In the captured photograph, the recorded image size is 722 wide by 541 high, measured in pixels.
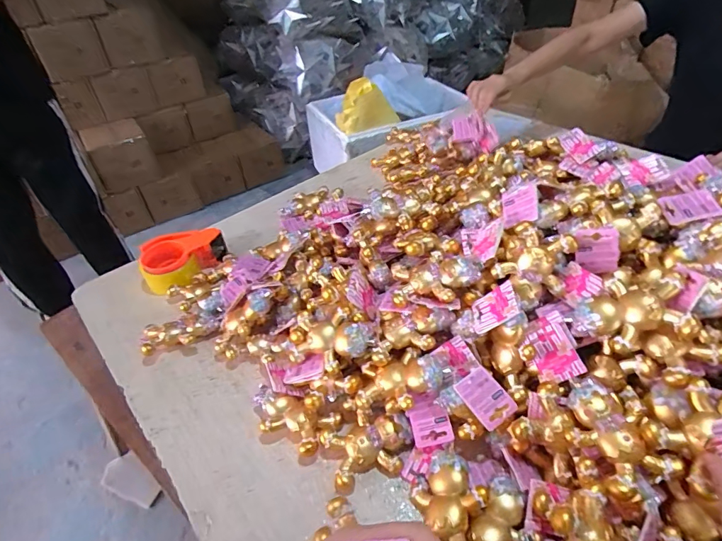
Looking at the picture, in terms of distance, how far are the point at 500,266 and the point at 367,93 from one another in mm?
936

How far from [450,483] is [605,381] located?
0.199 metres

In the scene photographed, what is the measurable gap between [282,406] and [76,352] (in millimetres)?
829

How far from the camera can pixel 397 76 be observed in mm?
1556

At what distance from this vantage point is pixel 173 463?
534 millimetres

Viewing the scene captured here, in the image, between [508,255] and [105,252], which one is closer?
[508,255]

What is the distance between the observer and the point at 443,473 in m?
0.461

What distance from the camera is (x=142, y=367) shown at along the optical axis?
0.651 m

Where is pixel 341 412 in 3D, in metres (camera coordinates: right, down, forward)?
(-0.026, 0.186, 0.555)

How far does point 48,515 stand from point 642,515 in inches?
61.72

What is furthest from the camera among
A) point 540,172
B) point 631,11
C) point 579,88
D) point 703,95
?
point 579,88

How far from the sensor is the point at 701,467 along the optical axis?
14.42 inches

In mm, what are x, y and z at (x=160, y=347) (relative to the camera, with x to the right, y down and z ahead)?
(-314, 120, 665)

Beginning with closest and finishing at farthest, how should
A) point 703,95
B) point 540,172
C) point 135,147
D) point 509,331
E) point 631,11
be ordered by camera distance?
point 509,331, point 540,172, point 631,11, point 703,95, point 135,147

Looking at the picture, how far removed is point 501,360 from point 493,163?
0.385 m

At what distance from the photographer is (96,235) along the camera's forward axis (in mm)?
1851

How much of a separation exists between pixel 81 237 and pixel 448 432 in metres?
1.936

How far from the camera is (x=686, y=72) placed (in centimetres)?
105.4

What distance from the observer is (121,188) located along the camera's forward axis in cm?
255.2

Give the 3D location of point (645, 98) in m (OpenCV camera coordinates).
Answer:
(1.191, -0.719, 1.771)

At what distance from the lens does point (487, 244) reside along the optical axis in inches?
21.16

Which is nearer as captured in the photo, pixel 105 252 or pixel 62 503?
pixel 62 503

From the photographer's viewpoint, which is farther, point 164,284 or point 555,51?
point 555,51
